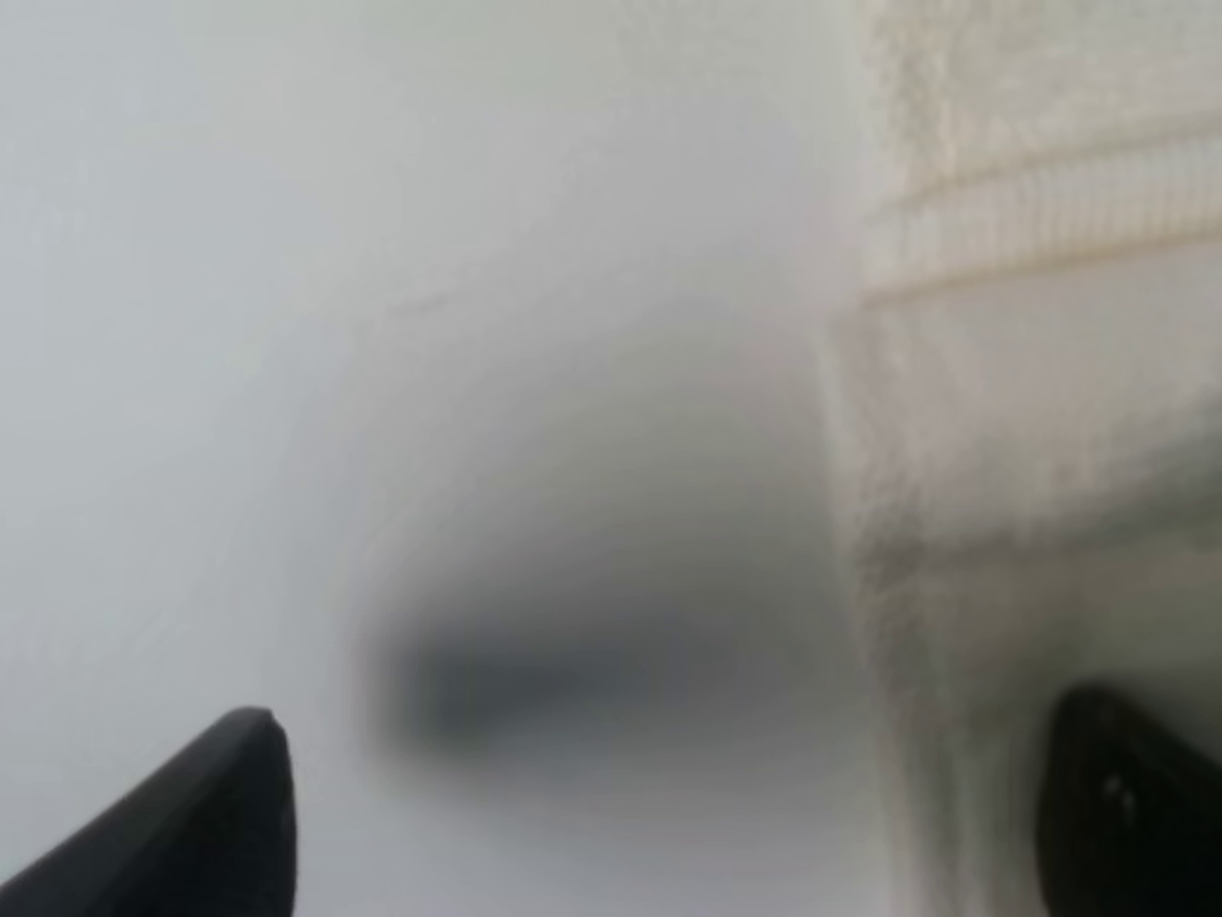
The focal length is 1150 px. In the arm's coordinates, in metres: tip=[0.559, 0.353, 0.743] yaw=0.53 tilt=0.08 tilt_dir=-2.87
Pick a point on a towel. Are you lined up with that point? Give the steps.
Towel: pixel (1024, 367)
Spot straight below the gripper: (656, 709)
Gap right in the image ≈ 0.034 m
Gap up in the image ≈ 0.042 m
Image right, in the arm's axes = (cos(yaw), sin(yaw)) = (cos(0.53), sin(0.53)) = (0.863, 0.506)
Image up, in the arm's axes = (-sin(yaw), cos(yaw)) = (-0.506, 0.863)
Move = gap right × image right + gap up × image up = 0.034 × (0.863, 0.506) + 0.042 × (-0.506, 0.863) = (0.008, 0.053) m
New position = tip + move = (0.559, 0.353) + (0.008, 0.053) = (0.567, 0.406) m
Length of the move = √(0.008² + 0.053²) = 0.054 m
Lined up (within 0.02 m)? 0.054 ≥ 0.02, so no
